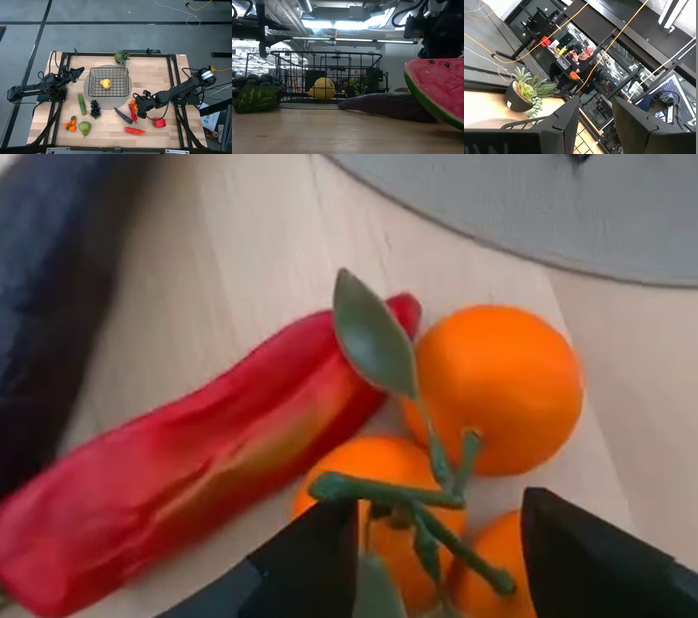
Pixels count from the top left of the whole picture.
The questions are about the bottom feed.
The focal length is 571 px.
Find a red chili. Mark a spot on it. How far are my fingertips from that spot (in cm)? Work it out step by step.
Where the fingertips would meet: pixel (443, 520), depth ≈ 10.9 cm
Red chili: pixel (166, 483), depth ≈ 13.3 cm
Forward = object depth − fingertip depth = 13.3 − 10.9 = 2.4 cm
Right of the fingertips ≈ -6.3 cm
Down from the fingertips ≈ -0.4 cm
Straight-line distance = √(forward² + right² + down²) = √(2.4² + (-6.3)² + (-0.4)²) = 6.8 cm
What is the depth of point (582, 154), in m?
0.174
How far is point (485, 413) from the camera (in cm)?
13.7
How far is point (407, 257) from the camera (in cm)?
17.2
